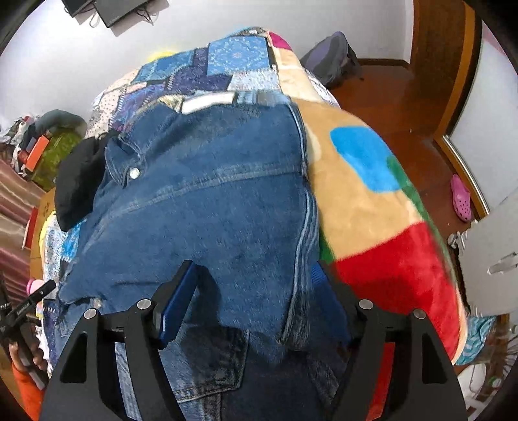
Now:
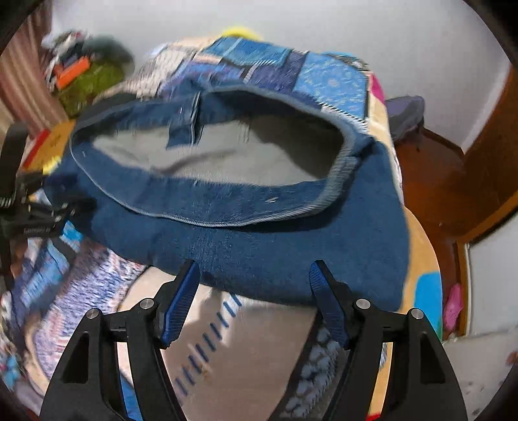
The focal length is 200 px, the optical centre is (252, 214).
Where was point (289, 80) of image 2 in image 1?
[201, 71]
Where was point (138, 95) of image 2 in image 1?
[96, 136]
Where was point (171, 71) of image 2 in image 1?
[114, 108]
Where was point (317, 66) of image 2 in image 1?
[219, 50]
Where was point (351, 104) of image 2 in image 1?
[257, 62]
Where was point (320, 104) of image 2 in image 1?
[230, 76]
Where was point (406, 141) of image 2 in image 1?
[346, 76]
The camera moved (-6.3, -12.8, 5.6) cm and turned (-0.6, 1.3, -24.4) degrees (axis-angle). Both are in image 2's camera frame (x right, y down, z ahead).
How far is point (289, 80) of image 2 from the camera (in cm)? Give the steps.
Same point in image 1: (201, 71)
Lens distortion: too large to triangulate
Depth ≈ 41.4 cm
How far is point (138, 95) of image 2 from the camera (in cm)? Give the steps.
Same point in image 1: (96, 136)
Lens distortion: too large to triangulate
Depth ≈ 38.3 cm
